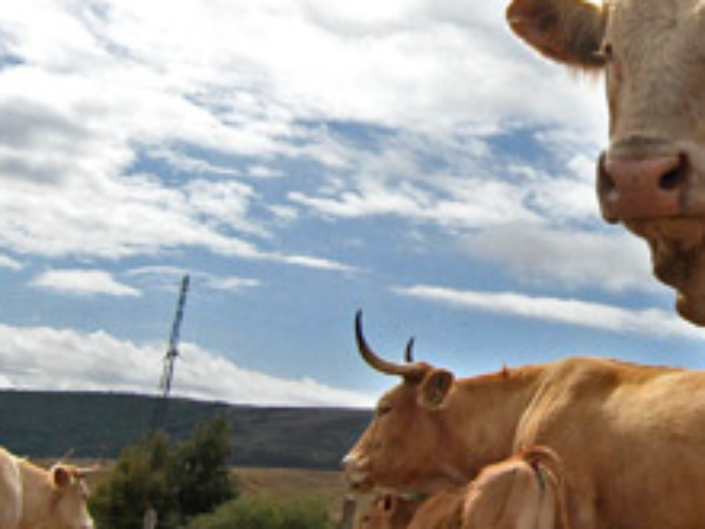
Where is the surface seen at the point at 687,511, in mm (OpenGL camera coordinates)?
(2447, -1829, -10217)

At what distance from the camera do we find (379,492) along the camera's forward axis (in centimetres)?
1280

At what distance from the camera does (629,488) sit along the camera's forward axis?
10.5m

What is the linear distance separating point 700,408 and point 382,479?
329cm

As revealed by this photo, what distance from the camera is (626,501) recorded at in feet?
34.4

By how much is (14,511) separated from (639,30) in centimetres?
1252

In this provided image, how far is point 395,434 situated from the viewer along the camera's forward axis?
41.3 feet

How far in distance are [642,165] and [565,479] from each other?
7.32m

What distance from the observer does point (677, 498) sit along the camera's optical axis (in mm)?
10249

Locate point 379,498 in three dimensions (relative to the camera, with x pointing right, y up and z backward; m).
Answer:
(0.24, -1.97, -12.10)

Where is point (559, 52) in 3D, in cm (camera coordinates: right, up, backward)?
(70, 72, -481)

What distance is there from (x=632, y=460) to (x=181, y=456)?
209 feet

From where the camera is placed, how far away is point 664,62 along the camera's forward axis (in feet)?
12.6

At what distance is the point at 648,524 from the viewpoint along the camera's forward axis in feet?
34.2

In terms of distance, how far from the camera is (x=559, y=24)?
479 centimetres

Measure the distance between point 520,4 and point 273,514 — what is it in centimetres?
6170

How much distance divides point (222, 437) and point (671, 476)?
2548 inches

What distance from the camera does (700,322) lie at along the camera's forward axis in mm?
4212
